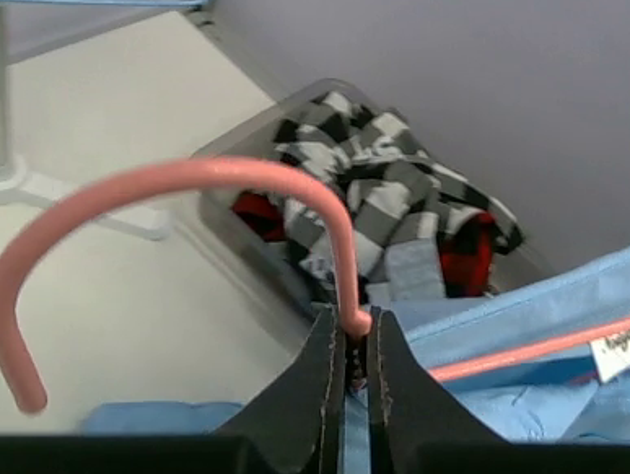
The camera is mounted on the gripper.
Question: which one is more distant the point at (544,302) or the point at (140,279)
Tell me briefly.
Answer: The point at (140,279) is deeper.

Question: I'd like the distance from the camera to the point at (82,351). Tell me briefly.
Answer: 637 mm from the camera.

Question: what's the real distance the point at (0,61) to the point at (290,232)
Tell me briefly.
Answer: I get 315 mm.

